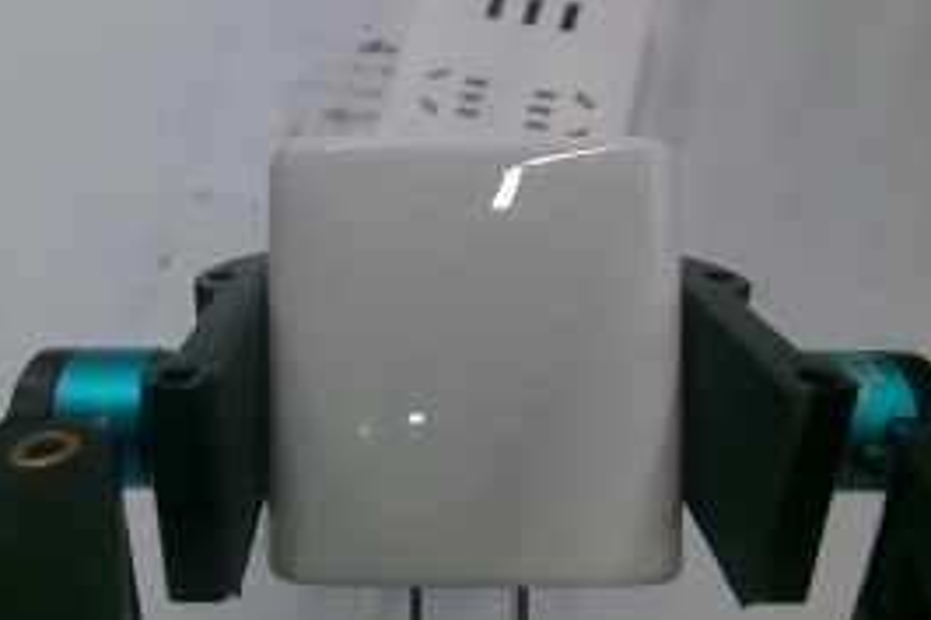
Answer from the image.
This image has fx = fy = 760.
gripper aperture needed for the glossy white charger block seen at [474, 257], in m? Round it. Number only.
0.05
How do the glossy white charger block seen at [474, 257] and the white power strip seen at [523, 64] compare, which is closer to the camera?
glossy white charger block
